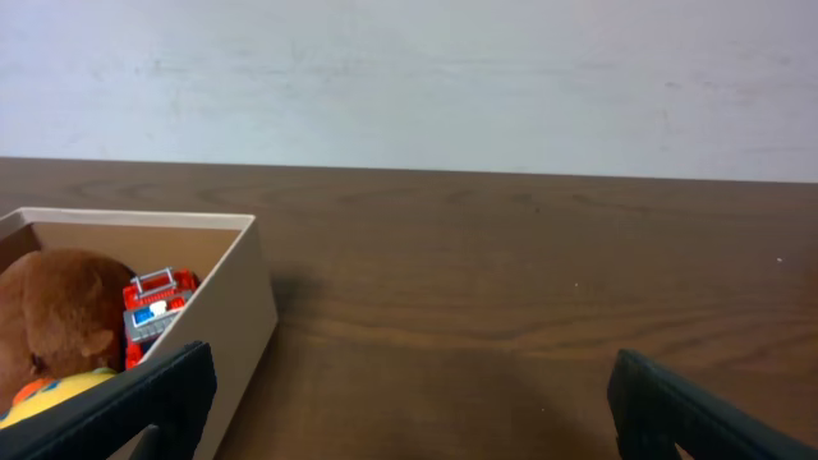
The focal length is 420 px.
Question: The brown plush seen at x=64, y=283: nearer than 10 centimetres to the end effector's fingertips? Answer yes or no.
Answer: no

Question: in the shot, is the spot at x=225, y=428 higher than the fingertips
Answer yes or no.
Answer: no

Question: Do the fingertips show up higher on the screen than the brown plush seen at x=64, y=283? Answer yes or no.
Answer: no

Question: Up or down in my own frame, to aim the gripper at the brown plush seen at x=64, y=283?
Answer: down

